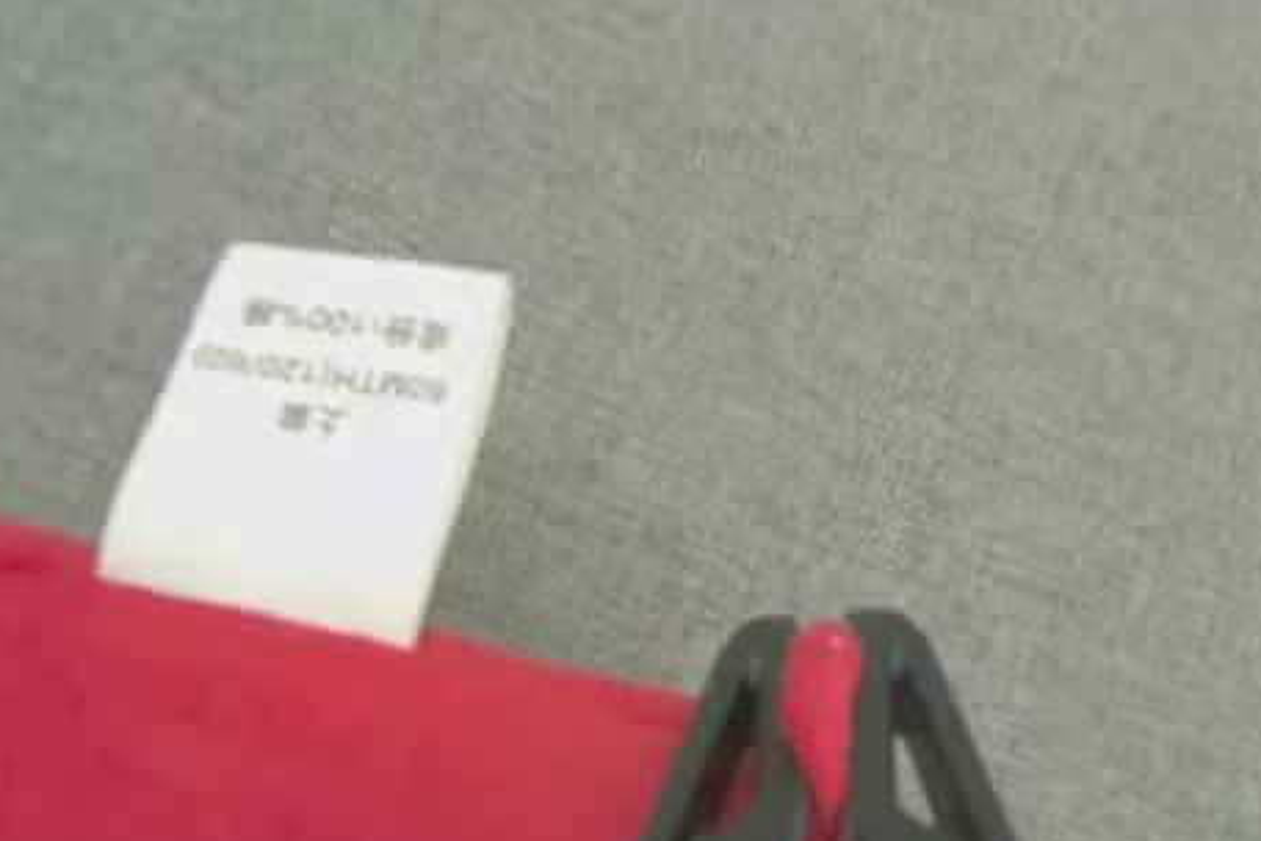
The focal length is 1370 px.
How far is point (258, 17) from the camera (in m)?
0.184
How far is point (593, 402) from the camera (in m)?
0.170
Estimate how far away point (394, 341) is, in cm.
11.3
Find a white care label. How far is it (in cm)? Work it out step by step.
Position in the image: (297, 468)
Opposite edges: (262, 613), (348, 255)
Apparent size = sqrt((348 - 262)^2 + (613 - 255)^2) = 368 px
True size ≈ 3.0 cm
Depth = focal length * true size / apparent size = 1370 * 3.0 / 368 = 11.2 cm
